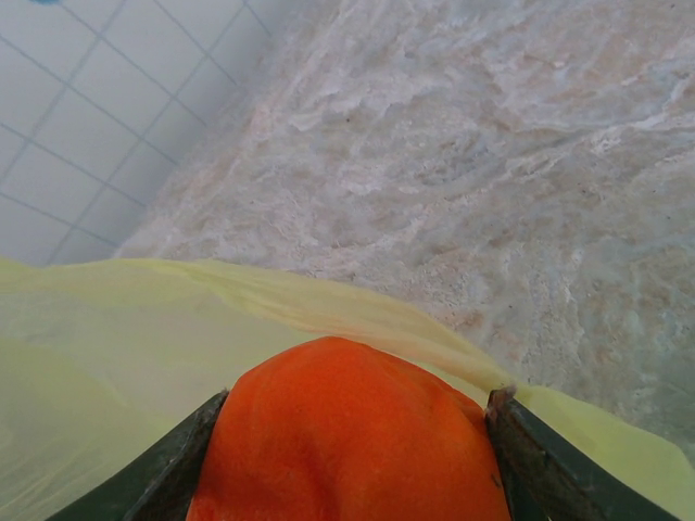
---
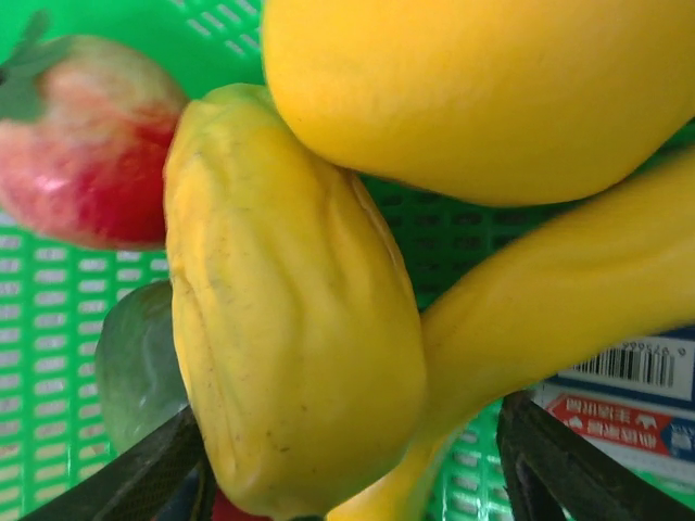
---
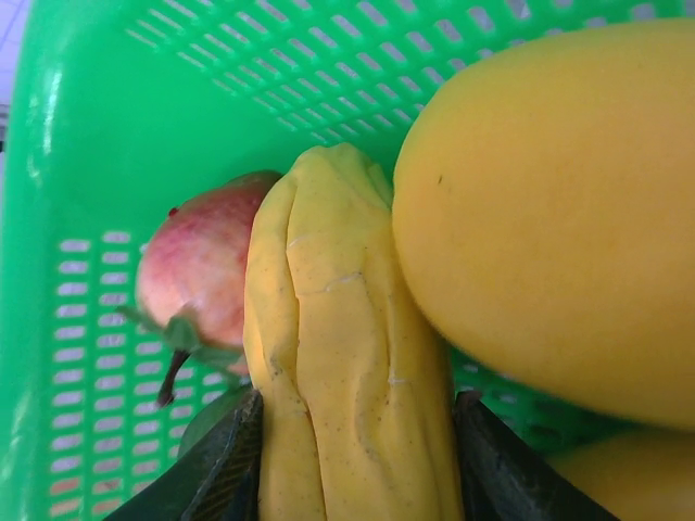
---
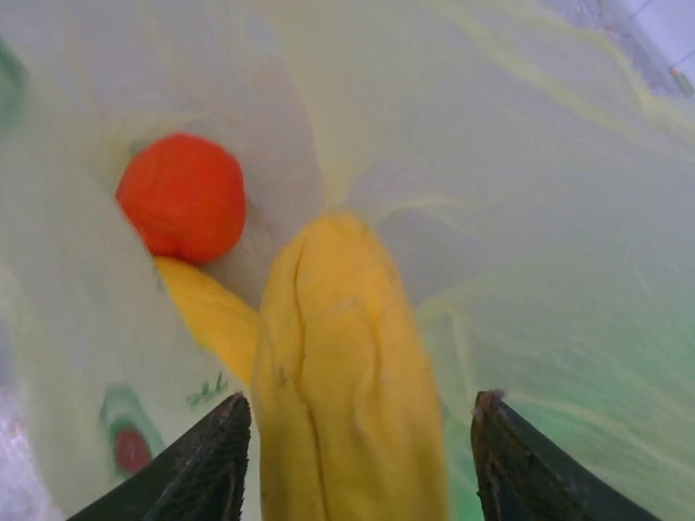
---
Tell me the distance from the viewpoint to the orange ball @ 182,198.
About 0.233m.
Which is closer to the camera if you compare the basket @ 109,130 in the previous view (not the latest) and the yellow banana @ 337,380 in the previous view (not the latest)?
The yellow banana.
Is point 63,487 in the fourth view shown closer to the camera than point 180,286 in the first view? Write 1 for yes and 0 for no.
1
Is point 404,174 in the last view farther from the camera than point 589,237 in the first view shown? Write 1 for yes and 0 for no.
1
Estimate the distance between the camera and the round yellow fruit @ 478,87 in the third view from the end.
About 0.064m.
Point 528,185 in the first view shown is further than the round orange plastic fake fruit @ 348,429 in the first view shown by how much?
About 0.234m.
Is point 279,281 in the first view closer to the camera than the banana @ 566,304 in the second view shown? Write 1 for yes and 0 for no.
0
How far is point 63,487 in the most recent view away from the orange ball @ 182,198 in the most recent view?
About 0.176m.
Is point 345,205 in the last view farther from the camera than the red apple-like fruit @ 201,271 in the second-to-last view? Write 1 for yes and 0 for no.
1
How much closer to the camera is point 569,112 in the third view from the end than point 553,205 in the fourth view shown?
0.292m.
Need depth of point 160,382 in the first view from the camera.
About 0.347m.
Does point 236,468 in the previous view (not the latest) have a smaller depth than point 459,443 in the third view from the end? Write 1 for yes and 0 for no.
1
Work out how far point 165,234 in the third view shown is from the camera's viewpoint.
About 0.122m.
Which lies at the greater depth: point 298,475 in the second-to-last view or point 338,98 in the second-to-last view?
Point 338,98 in the second-to-last view.
